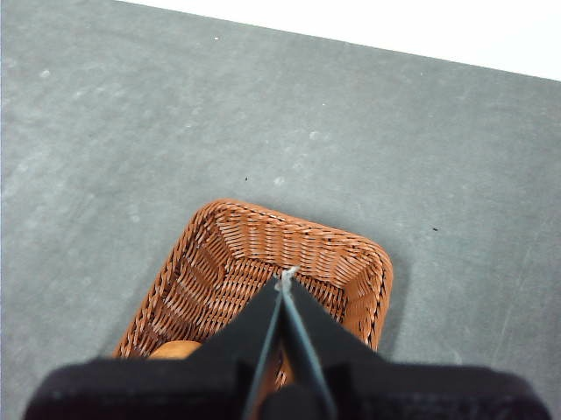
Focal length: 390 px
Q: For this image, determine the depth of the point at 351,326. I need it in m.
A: 0.354 m
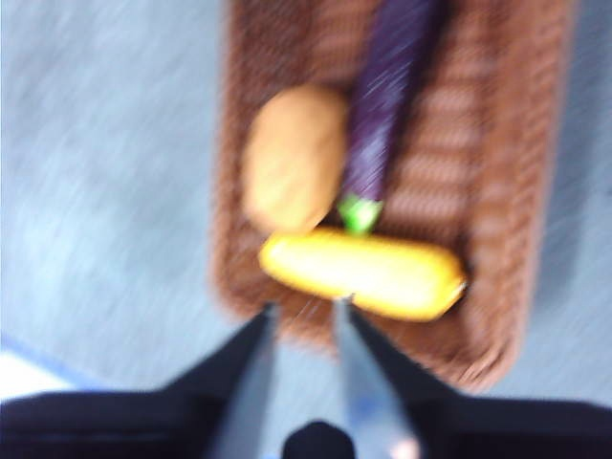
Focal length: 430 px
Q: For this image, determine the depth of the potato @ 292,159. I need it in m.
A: 0.255 m
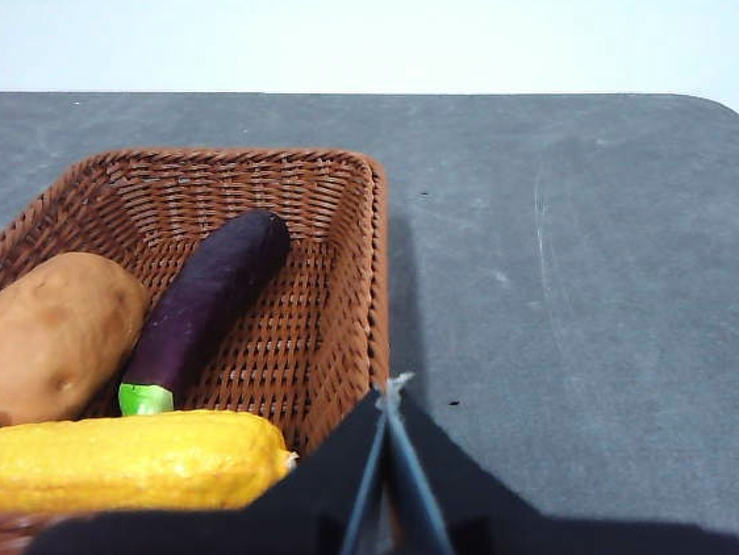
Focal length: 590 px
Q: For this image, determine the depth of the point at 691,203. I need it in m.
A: 0.467 m
